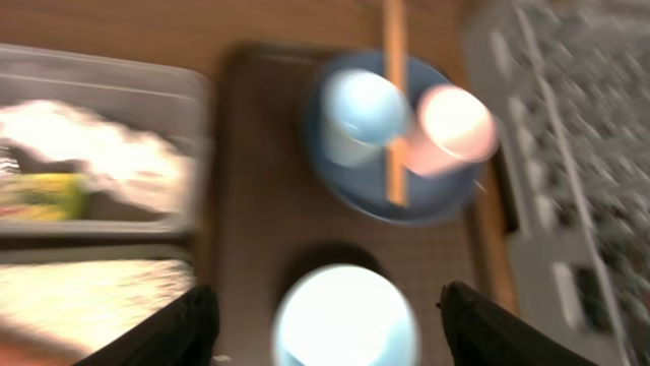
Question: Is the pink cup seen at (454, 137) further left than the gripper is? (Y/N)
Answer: N

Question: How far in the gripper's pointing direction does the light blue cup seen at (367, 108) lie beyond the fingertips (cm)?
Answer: roughly 25.8 centimeters

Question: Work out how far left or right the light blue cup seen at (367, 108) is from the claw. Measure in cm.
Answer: 3.9 centimeters right

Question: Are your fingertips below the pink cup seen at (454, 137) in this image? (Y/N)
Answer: Y

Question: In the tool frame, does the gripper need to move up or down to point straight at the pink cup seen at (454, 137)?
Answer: down

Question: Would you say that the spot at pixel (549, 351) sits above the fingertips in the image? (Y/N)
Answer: N

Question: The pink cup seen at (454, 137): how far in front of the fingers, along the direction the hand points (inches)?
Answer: roughly 10.2 inches

